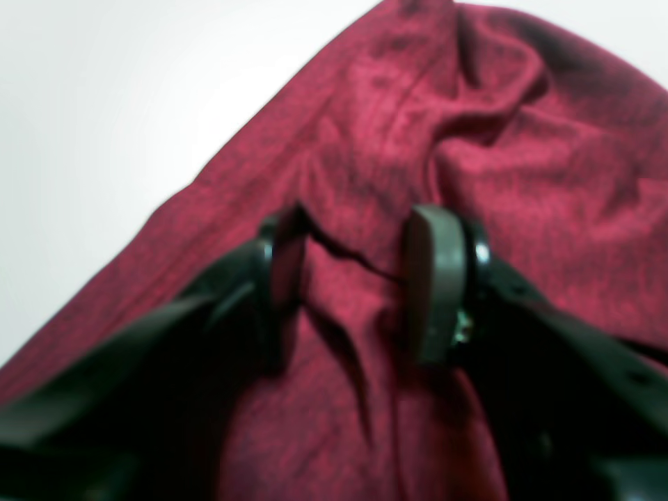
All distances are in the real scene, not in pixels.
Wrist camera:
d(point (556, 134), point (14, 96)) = 201 millimeters
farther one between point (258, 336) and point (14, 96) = point (14, 96)
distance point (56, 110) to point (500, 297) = 167 millimeters
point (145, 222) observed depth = 132 millimeters
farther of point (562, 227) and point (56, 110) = point (56, 110)
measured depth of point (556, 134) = 128 millimeters
